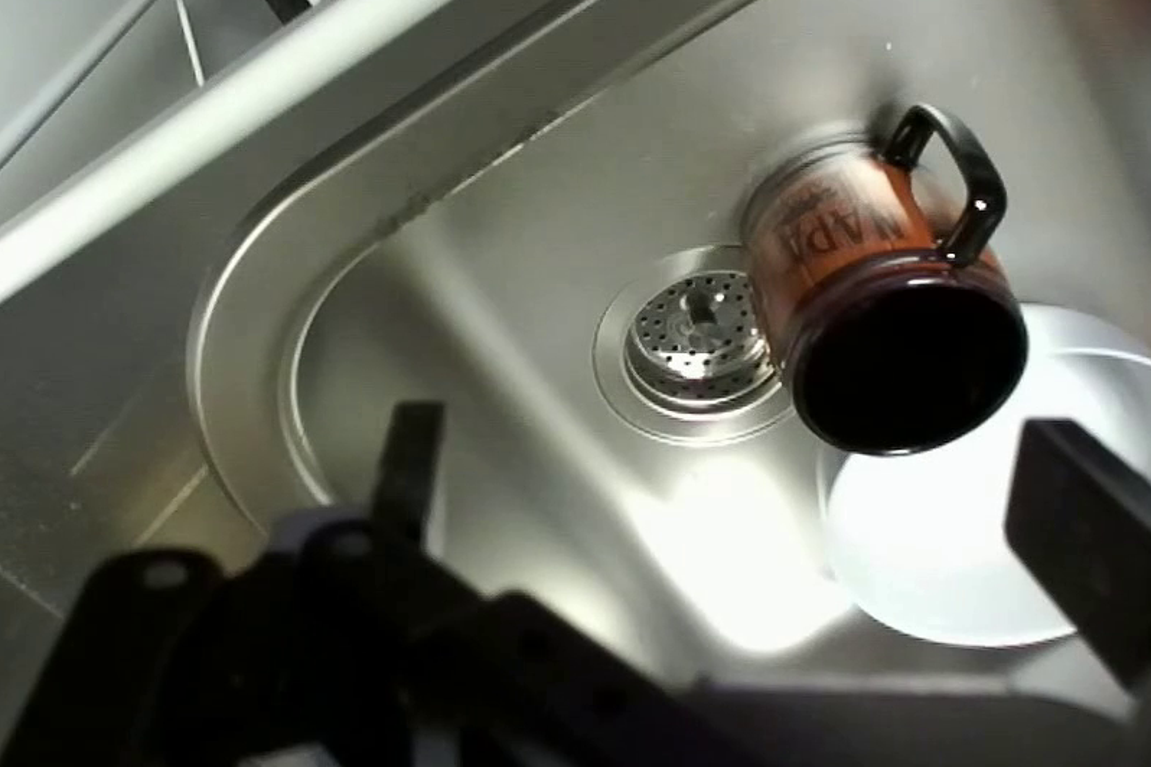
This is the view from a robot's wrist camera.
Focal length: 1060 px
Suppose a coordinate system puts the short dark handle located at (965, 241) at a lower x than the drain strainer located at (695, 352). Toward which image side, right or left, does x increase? Left
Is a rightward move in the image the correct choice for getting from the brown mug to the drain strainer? No
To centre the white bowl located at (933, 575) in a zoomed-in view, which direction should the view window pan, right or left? Right
